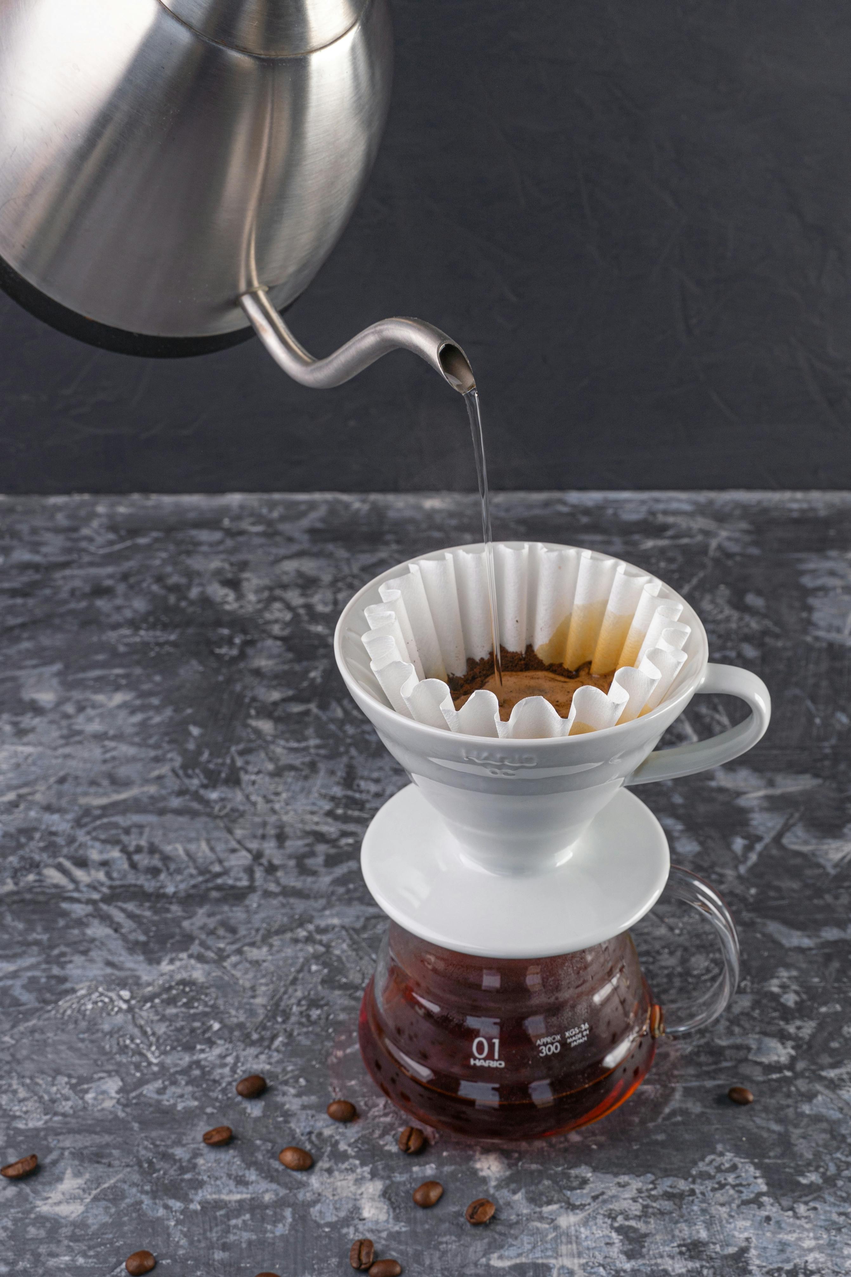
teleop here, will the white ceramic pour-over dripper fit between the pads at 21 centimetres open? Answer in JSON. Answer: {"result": true}
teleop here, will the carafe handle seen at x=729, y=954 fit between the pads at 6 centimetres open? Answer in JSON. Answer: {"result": true}
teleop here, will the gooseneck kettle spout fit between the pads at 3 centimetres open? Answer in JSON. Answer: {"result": true}
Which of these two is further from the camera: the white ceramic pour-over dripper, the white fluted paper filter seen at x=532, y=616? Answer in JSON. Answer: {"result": "white fluted paper filter"}
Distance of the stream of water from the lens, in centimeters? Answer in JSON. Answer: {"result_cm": 59.8}
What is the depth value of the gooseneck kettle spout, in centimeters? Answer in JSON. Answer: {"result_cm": 55.5}
